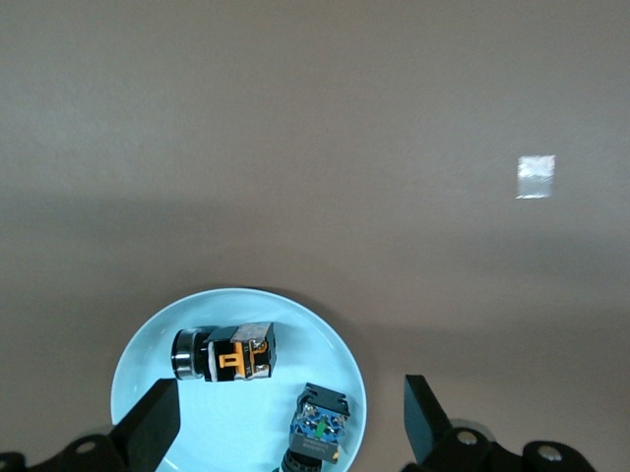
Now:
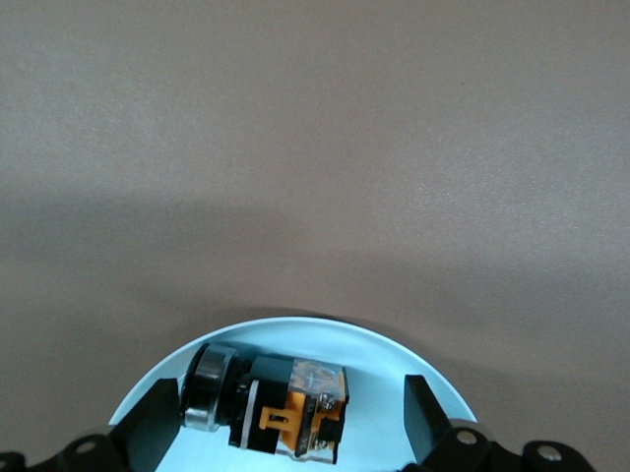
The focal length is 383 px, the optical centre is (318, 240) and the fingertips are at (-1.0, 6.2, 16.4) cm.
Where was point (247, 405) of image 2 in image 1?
[209, 356]
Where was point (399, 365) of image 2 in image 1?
[304, 318]
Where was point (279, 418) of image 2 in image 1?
[230, 359]
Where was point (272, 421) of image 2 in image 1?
[227, 362]
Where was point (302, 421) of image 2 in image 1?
[244, 357]
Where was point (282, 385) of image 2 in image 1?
[226, 340]
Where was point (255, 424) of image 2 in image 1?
[217, 366]
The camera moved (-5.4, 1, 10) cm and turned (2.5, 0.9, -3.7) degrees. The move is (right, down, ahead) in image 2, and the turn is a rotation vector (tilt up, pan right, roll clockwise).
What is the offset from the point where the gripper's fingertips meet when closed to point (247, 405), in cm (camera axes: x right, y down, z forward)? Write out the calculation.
In image 1: (209, 356)
Lens distortion: small
With the camera's turn undone = (209, 356) rotated by (-2.5, -0.9, 3.7) degrees = (193, 367)
Shift in x = 193 - 247 = -54 px
Pixels from centre = 193 - 318 = -125 px
Depth = (focal length · move right - pixels from centre · move ahead) / shift = (383 · (-5.4) - (-125) · 10) / (-54) = (-2068.2 - (-1250)) / (-54) = -818.2 / (-54) = 15.2 cm
Right of the camera = (x - centre x) · depth / focal length = (247 - 318) · 15.2 / 383 = -2.8 cm
Down from the camera = (y - centre y) · depth / focal length = (405 - 240) · 15.2 / 383 = 6.5 cm
Offset = (right, down, depth) - fingertips = (-2.8, 6.5, 15.2) - (-1.0, 6.2, 16.4) = (-1.8, 0.3, -1.2) cm
Between the fingers? yes
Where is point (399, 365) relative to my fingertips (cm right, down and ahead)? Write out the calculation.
In image 1: (304, 318)
Lens distortion: small
With the camera's turn undone = (304, 318) rotated by (-2.5, -0.9, 3.7) degrees = (292, 334)
Shift in x = 292 - 399 = -107 px
Pixels from centre = 292 - 318 = -26 px
Depth = (focal length · move right - pixels from centre · move ahead) / shift = (383 · (-5.4) - (-26) · 10) / (-107) = (-2068.2 - (-260)) / (-107) = -1808.2 / (-107) = 16.9 cm
Right of the camera = (x - centre x) · depth / focal length = (399 - 318) · 16.9 / 383 = 3.6 cm
Down from the camera = (y - centre y) · depth / focal length = (365 - 240) · 16.9 / 383 = 5.5 cm
Offset = (right, down, depth) - fingertips = (3.6, 5.5, 16.9) - (-1.0, 6.2, 16.4) = (4.6, -0.7, 0.5) cm
Between the fingers? maybe
